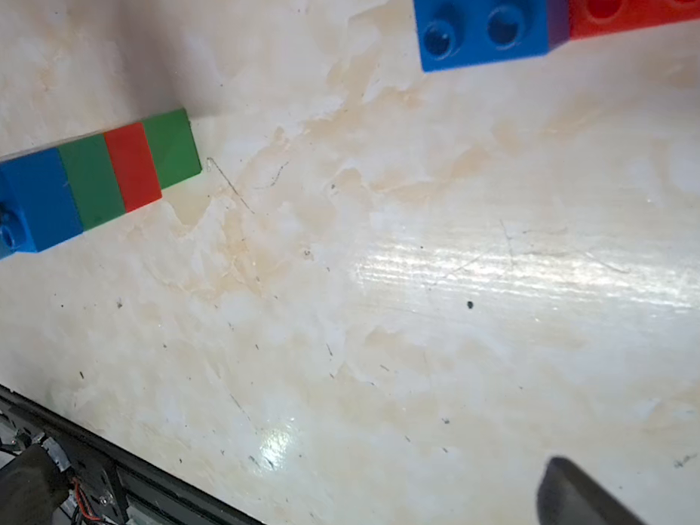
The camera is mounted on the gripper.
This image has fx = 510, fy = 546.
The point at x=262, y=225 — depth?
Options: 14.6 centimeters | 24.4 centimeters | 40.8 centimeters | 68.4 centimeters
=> 24.4 centimeters
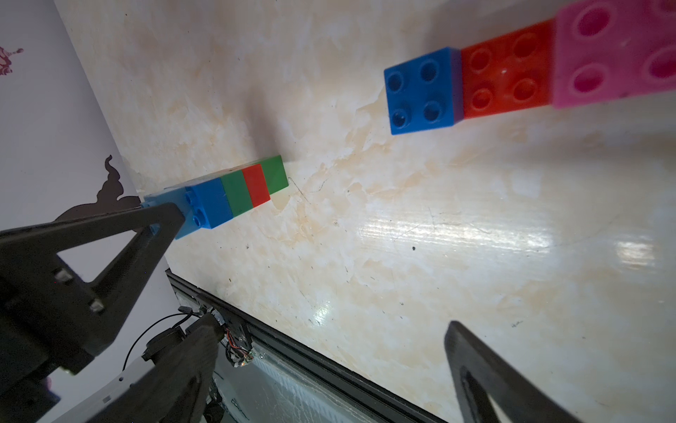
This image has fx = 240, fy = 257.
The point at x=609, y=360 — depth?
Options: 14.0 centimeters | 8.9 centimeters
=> 14.0 centimeters
